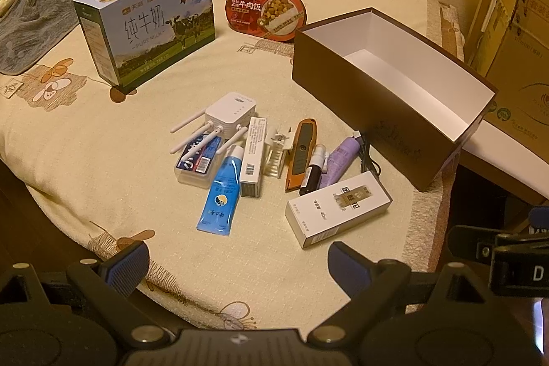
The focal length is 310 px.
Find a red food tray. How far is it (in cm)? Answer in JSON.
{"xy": [267, 11], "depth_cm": 68.2}
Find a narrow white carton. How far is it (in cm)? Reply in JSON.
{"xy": [251, 157], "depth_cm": 45.3}
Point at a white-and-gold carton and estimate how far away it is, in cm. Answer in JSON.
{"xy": [338, 209], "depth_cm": 39.8}
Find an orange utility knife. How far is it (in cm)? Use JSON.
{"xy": [300, 155], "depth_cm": 48.0}
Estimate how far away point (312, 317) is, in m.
0.350
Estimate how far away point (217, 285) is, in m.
0.379
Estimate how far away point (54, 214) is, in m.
0.481
